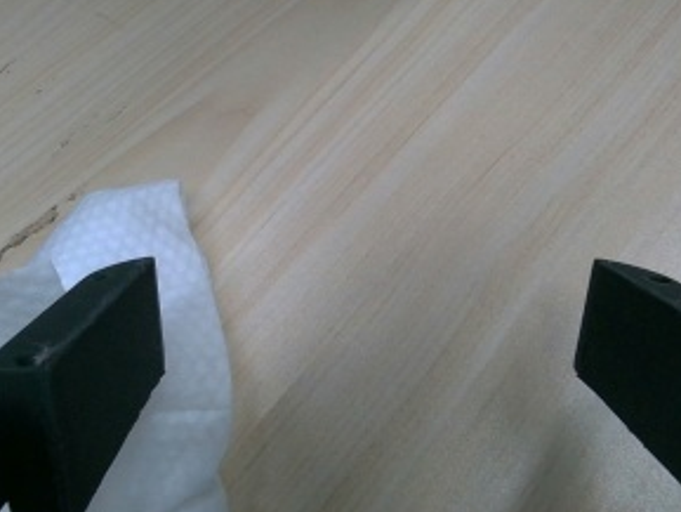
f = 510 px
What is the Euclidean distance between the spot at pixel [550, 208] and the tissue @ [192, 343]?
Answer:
98 mm
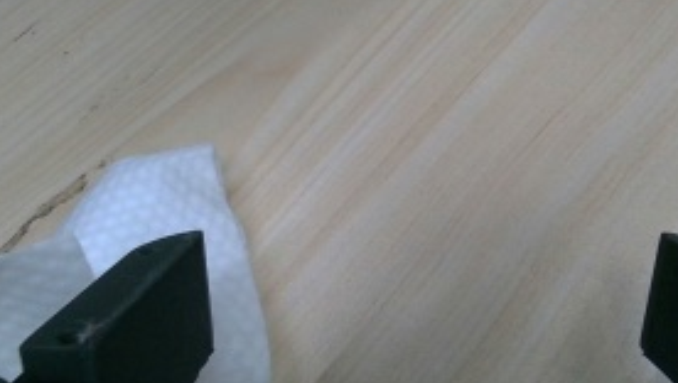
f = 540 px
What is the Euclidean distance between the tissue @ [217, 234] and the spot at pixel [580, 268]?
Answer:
86 mm
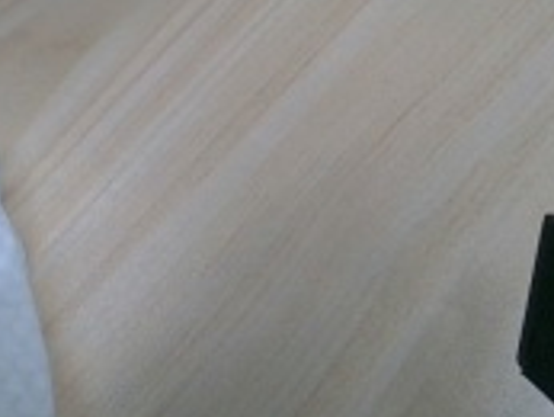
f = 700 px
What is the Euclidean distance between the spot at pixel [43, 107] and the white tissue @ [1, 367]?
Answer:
69 mm
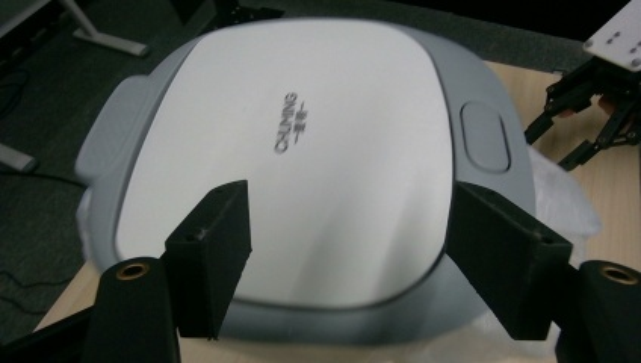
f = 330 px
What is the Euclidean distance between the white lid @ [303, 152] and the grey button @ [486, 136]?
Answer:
86 mm
